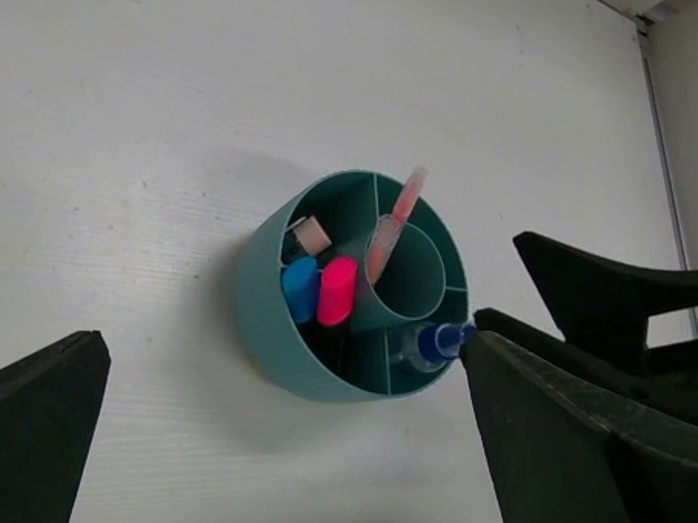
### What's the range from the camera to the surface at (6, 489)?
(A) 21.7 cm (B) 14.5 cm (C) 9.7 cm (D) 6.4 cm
(C) 9.7 cm

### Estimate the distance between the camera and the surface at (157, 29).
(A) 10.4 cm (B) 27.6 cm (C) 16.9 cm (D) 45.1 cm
(D) 45.1 cm

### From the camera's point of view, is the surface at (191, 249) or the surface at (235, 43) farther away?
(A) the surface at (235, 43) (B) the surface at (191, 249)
(A) the surface at (235, 43)

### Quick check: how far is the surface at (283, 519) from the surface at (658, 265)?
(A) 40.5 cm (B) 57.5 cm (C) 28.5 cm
(B) 57.5 cm

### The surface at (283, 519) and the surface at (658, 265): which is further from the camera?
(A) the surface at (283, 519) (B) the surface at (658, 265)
(B) the surface at (658, 265)

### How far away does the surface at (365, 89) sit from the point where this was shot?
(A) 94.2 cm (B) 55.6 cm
(B) 55.6 cm

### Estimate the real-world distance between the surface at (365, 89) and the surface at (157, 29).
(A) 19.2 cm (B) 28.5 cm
(A) 19.2 cm

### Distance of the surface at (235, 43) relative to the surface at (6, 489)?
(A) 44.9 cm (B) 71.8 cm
(A) 44.9 cm

